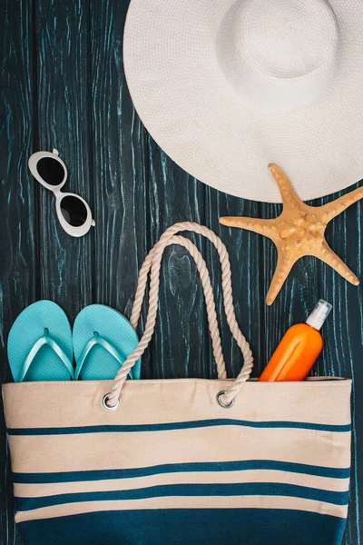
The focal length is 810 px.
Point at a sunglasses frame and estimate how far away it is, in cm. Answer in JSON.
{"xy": [60, 193], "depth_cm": 122.0}
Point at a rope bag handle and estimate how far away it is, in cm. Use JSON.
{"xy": [210, 309], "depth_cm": 121.9}
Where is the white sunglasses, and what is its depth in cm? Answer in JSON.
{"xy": [63, 201], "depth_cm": 122.0}
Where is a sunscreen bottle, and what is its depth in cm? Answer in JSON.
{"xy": [298, 348], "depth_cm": 118.1}
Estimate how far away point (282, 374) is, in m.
1.18
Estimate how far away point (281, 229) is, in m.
1.20
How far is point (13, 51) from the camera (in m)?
1.25
